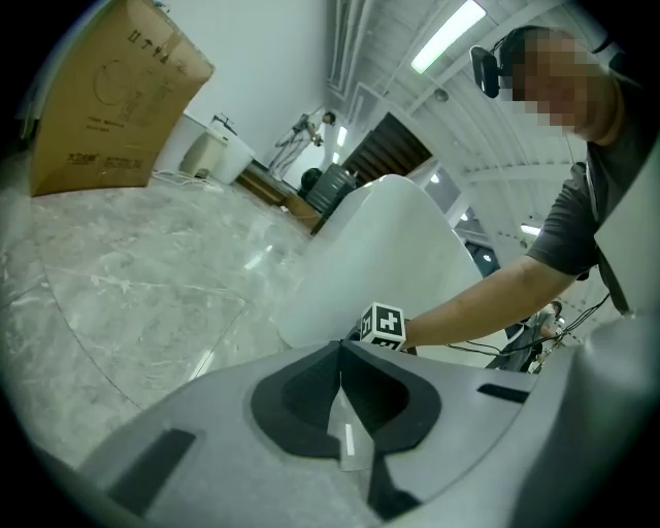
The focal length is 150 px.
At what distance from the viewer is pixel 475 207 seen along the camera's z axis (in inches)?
104.25

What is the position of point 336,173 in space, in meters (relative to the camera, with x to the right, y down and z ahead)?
(0.042, -1.539, 2.420)

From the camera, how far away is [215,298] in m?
0.381

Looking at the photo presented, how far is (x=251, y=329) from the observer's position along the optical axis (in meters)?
0.394

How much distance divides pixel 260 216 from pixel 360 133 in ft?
12.740

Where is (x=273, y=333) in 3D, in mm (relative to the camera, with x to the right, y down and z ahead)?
(-186, 213, 440)

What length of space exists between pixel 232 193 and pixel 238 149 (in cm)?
46.1

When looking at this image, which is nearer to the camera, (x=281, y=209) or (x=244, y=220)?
(x=244, y=220)

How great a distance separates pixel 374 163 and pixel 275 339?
13.748 feet

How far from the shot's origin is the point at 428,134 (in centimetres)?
206.3

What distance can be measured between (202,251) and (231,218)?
48.6 cm

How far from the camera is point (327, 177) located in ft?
7.971

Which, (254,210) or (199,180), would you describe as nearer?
(199,180)

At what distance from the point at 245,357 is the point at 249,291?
9.77 inches

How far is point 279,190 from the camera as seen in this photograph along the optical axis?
2.259 m

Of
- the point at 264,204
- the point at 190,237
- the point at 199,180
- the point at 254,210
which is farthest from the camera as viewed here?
the point at 264,204

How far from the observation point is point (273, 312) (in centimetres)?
51.4

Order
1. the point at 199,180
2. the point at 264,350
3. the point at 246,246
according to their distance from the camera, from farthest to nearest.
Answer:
the point at 199,180
the point at 246,246
the point at 264,350

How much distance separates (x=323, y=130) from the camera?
3.907m

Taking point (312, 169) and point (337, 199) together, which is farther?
point (312, 169)

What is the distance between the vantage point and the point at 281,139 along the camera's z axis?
2.496 metres

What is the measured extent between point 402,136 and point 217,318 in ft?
12.850

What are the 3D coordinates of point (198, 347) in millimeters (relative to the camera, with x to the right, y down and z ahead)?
(-293, 179, 251)
